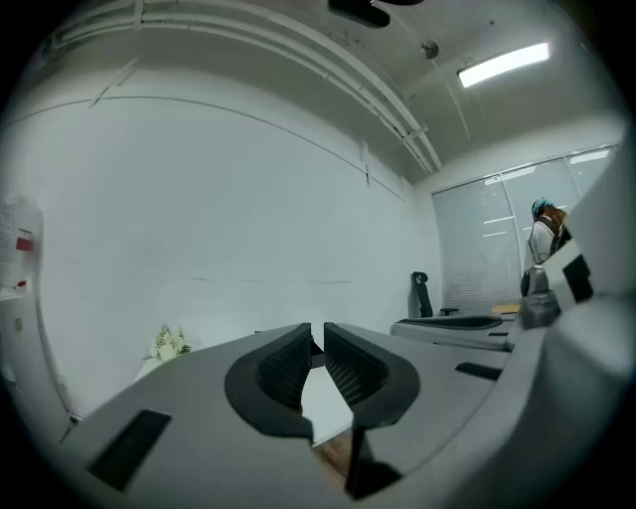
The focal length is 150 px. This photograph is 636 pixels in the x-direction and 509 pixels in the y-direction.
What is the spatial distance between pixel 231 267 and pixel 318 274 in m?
0.504

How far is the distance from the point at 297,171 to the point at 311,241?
18.82 inches

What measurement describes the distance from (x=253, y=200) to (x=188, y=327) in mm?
700

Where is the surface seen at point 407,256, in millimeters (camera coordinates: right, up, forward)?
(1132, -49, 1730)

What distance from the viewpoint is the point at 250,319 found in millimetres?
675

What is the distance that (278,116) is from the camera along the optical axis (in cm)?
87.2

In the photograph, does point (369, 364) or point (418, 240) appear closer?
point (369, 364)

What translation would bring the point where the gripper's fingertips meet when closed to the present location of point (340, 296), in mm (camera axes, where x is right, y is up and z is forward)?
(147, -251, 906)

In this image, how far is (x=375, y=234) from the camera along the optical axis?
134.4 cm

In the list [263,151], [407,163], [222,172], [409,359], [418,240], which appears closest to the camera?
[409,359]

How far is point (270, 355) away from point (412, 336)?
99 millimetres

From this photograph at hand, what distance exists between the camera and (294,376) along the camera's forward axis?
8.3 centimetres

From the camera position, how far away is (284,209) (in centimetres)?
84.6

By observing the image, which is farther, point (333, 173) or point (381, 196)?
point (381, 196)

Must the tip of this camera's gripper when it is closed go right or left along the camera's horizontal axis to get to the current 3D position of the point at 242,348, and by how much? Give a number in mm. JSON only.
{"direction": "left", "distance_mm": 48}

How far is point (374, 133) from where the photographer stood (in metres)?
1.720

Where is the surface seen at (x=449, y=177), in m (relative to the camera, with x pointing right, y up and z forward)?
(2.045, 1.179, 1.743)

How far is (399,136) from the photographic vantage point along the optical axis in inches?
54.50

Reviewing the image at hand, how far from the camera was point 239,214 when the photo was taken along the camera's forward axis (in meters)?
0.698

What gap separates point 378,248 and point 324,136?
1117mm

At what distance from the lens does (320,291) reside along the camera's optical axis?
36.50 inches

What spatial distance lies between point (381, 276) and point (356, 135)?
157.4 cm

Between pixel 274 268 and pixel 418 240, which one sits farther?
pixel 418 240

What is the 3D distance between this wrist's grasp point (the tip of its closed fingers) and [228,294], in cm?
69.0

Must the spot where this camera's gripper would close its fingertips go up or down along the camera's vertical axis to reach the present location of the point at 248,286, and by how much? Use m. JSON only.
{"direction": "down", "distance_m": 0.112}

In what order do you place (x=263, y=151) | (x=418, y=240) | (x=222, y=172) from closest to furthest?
(x=222, y=172)
(x=263, y=151)
(x=418, y=240)

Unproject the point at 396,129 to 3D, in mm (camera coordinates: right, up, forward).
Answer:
(895, 1419, 1322)
